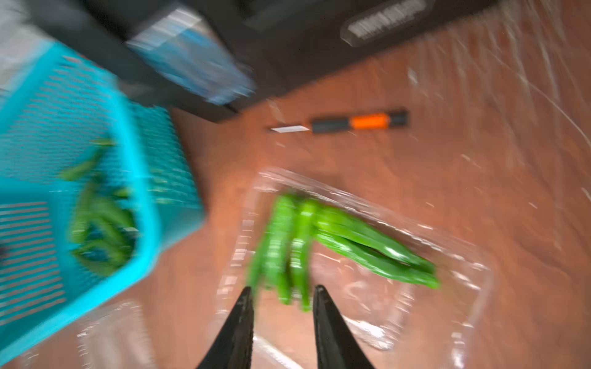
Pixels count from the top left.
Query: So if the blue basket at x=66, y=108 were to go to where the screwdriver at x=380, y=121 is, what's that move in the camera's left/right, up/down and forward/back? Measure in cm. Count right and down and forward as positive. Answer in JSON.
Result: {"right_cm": 37.8, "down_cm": 3.4, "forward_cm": -6.7}
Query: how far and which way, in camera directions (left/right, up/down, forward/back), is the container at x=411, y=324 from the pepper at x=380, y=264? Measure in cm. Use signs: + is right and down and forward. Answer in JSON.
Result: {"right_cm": 3.0, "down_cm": 5.2, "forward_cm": 0.4}
